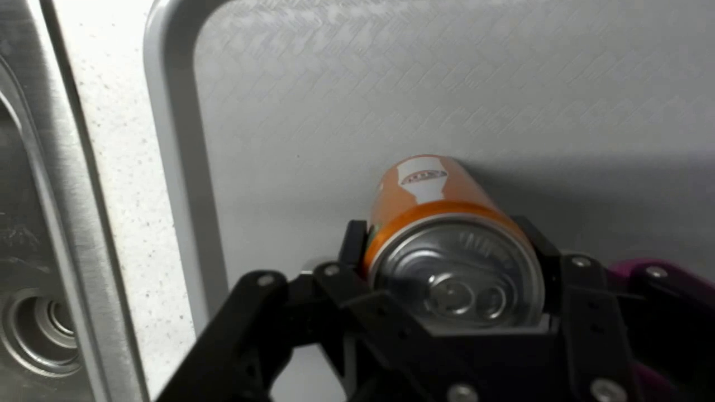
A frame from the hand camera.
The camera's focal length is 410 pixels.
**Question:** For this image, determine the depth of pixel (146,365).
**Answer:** 294 millimetres

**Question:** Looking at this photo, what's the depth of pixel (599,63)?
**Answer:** 203 millimetres

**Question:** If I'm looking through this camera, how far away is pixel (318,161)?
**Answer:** 234 millimetres

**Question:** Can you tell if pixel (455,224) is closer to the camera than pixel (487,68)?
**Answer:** Yes

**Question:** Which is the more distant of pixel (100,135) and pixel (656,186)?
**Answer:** Pixel (100,135)

